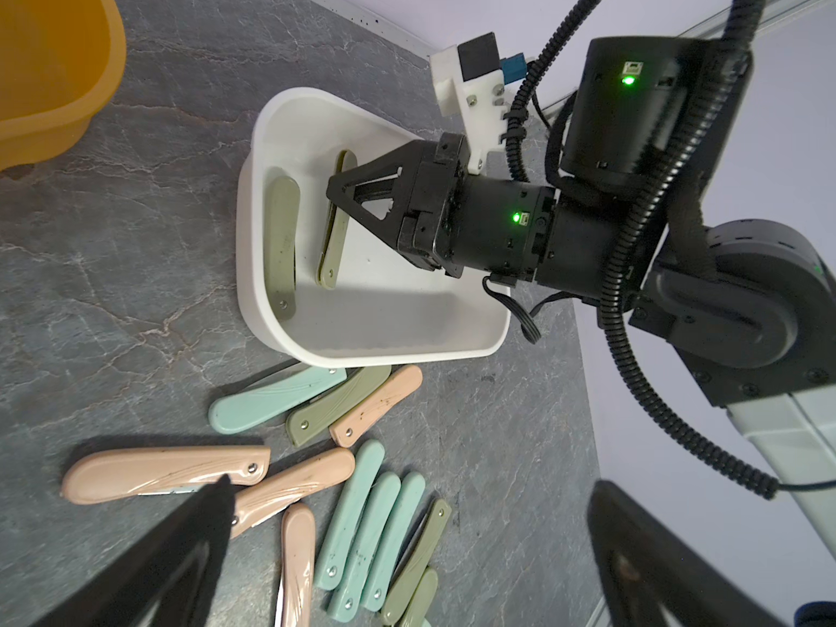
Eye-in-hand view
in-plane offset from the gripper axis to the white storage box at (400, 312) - right: 0.2 centimeters, down: 7.8 centimeters
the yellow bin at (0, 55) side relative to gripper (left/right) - left
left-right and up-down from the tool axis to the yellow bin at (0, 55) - left: 19.9 centimeters, up: 10.7 centimeters
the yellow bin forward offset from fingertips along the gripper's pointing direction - 15.2 centimeters
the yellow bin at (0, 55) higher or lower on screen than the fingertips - higher
